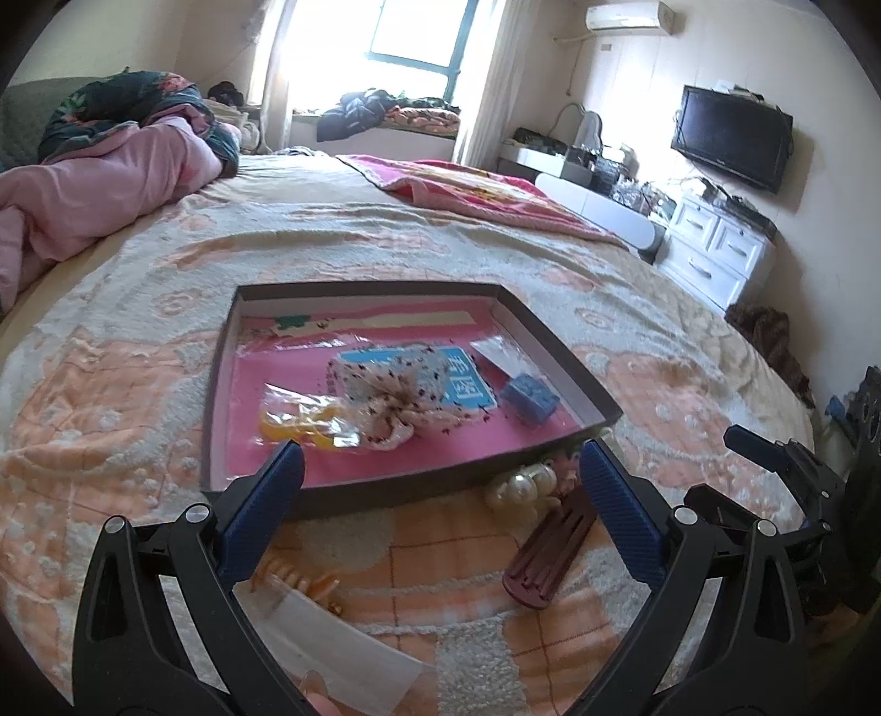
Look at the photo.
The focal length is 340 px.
(1) I need the orange clip at pixel (309, 584) at the dark red hair clip at pixel (551, 551). Do I move it left or right in the picture?
Solution: right
(2) In this photo, which way must the dotted bow at pixel (397, 397) travel vertically to reach the dark red hair clip at pixel (551, 551): up or down?
Solution: down
(3) If the gripper picked up the blue cube at pixel (529, 398), would it bring it closer to the camera or farther from the camera to place it at the dark red hair clip at pixel (551, 551)?
Solution: closer
(4) What horizontal direction, left or right, takes the dark red hair clip at pixel (551, 551) to the dotted bow at pixel (397, 397) in this picture?
Solution: left
(5) Would the blue cube at pixel (529, 398) be narrow enough for fingers opened to 70 mm? True or false?
Solution: True.
(6) Which horizontal direction does the blue cube at pixel (529, 398) take toward the orange clip at pixel (309, 584) in this image, right or left?
Solution: left
(7) What depth direction, closer to the camera or farther from it, takes the dotted bow at pixel (397, 397) to the orange clip at pixel (309, 584)?
Solution: closer
